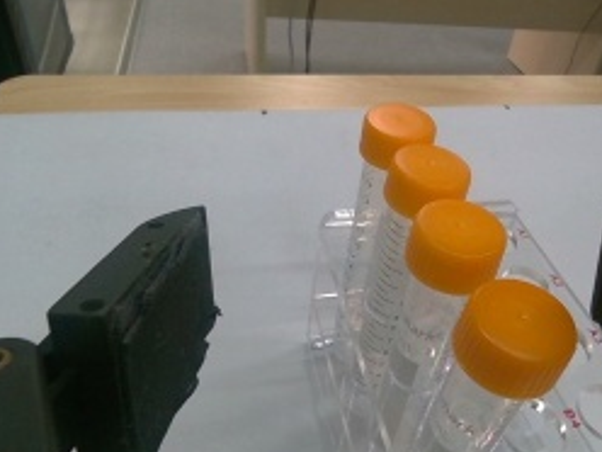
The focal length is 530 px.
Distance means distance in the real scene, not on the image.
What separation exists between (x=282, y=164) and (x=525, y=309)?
256 millimetres

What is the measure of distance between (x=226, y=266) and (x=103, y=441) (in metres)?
0.199

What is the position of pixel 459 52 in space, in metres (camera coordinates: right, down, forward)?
(0.694, -0.756, 2.241)

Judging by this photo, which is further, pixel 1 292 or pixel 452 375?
pixel 1 292

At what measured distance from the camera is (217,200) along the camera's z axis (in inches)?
12.08

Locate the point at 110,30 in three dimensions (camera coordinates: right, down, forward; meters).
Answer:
(-0.755, -0.782, 2.184)

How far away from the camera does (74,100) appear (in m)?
0.421

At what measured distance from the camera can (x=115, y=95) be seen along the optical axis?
1.418 ft

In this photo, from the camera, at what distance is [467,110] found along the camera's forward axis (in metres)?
0.413

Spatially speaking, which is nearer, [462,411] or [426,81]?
[462,411]

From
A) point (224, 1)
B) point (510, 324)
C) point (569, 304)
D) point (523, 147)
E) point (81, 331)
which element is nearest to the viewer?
point (81, 331)

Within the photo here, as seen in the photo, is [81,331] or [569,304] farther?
[569,304]

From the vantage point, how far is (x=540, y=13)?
1.523 m

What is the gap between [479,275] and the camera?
0.108m

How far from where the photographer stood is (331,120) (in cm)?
38.6

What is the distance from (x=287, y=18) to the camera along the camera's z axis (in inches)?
58.76

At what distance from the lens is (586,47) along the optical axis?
1.605 metres

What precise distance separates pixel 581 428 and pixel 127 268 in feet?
0.411

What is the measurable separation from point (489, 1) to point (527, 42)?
670 mm

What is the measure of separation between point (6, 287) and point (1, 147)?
0.398 feet

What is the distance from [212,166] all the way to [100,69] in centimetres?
177.3

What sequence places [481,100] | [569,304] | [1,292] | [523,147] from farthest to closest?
[481,100] > [523,147] > [1,292] > [569,304]

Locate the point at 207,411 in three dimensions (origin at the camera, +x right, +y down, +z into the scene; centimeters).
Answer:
(-3.6, 7.2, 20.8)
